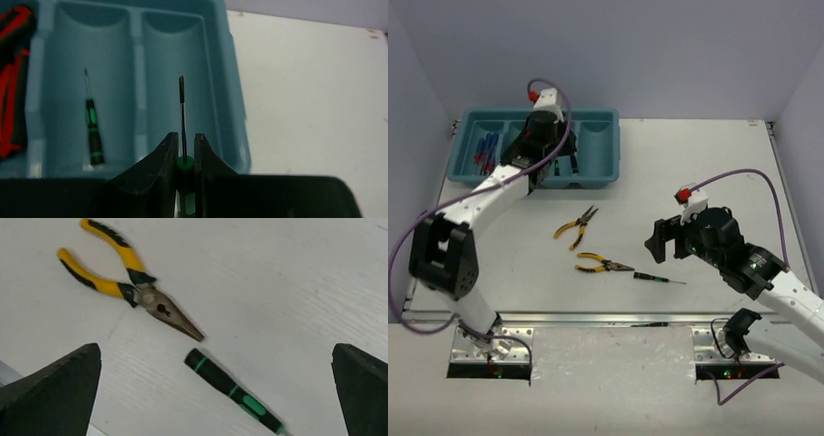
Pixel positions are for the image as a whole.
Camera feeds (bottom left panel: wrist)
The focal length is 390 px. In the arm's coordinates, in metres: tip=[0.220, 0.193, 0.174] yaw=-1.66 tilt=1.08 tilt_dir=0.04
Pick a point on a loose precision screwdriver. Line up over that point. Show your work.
Loose precision screwdriver: pixel (239, 398)
Going straight down, the gripper lands at: (268, 369)
Gap right in the picture ≈ -0.022 m
Gap up in the picture ≈ -0.023 m
Picture right, in the arm's axes = (cos(yaw), sin(yaw)) = (cos(-1.66), sin(-1.66)) = (-0.089, -0.996)
Picture up, in the arm's axes = (-sin(yaw), cos(yaw)) = (0.996, -0.089)
Move = gap right × picture right + gap up × picture up = -0.022 × (-0.089, -0.996) + (-0.023) × (0.996, -0.089) = (-0.021, 0.024) m
Target = tip + move = (0.220, 0.193) + (-0.021, 0.024) = (0.199, 0.217) m
Length of the move = √((-0.021)² + 0.024²) = 0.032 m
Lined up already (within 0.02 m)? 0.032 ≥ 0.02, so no
